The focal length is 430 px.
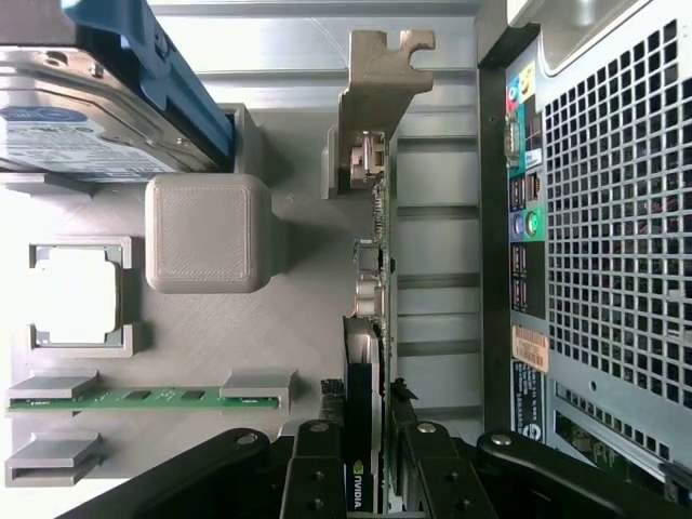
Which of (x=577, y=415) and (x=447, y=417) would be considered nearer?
(x=577, y=415)

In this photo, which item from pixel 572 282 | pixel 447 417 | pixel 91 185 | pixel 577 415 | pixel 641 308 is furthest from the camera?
pixel 447 417

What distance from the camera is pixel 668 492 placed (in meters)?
0.126

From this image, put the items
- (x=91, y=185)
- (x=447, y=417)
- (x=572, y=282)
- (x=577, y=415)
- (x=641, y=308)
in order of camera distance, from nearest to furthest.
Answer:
(x=641, y=308) < (x=572, y=282) < (x=577, y=415) < (x=91, y=185) < (x=447, y=417)

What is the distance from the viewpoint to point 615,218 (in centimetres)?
14.9

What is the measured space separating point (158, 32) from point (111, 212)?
150 mm

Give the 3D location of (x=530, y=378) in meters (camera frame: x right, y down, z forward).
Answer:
(0.103, 0.064, 0.235)

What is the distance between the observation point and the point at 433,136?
0.822 ft

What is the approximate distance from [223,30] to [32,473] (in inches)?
10.33

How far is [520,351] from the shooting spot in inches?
8.86

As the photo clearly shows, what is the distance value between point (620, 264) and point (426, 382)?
5.23 inches

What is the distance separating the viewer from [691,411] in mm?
119

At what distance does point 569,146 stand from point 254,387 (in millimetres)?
187

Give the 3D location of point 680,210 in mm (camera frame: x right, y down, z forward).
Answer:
(97, -16, 121)

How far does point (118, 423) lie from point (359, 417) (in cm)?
17.8

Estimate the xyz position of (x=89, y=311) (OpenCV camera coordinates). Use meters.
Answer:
(-0.135, 0.025, 0.222)

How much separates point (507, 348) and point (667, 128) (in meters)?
0.141

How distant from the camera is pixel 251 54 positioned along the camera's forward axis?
0.247 meters

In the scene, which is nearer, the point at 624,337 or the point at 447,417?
the point at 624,337

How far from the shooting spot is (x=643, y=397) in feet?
0.451

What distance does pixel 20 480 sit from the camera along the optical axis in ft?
0.711

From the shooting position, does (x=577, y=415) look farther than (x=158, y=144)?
Yes

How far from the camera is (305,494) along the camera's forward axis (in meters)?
0.076
